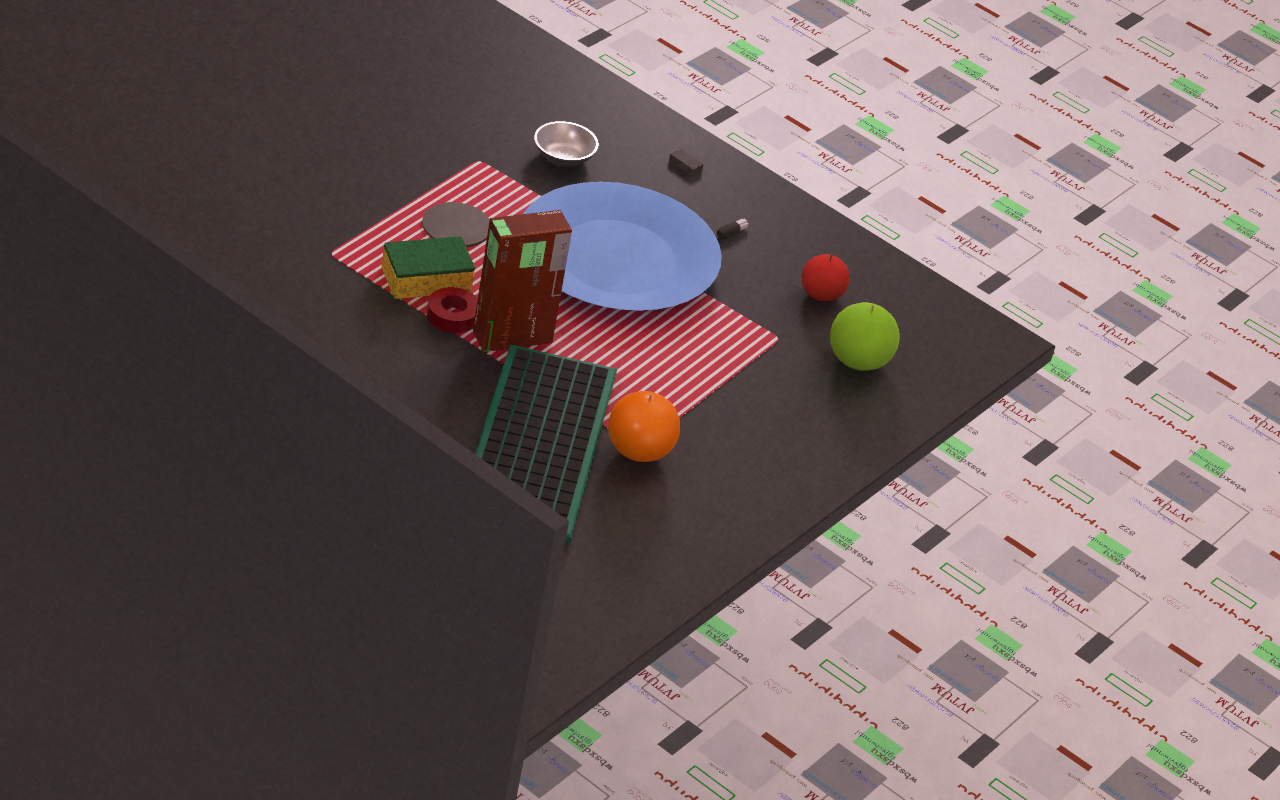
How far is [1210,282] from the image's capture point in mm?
5122

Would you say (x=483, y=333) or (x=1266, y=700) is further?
(x=1266, y=700)

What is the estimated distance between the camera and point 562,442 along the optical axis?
3.26m

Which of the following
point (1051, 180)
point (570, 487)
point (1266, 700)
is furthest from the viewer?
point (1051, 180)

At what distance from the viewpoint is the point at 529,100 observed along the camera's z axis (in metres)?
3.80

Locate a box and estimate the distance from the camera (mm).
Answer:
(521,280), 3333 mm

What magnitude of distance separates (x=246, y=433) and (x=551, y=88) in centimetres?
101.7

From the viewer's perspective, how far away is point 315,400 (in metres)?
2.85

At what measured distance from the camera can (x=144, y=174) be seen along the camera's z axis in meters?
3.55

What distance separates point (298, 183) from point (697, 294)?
52.5 centimetres

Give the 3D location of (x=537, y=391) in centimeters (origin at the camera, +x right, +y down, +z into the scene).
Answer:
(-11.9, -1.0, 332.4)

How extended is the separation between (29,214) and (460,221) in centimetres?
67.0

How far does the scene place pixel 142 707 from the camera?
335.0 centimetres

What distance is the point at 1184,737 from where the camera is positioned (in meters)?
4.25

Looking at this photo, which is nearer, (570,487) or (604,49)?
(570,487)

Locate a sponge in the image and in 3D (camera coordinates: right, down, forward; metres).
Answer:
(427,266), at (-0.255, -0.160, 3.432)

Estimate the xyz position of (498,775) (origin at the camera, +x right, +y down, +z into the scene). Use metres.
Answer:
(-0.145, 0.385, 2.930)

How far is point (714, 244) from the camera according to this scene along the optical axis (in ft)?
11.75

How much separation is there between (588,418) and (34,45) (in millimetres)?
967
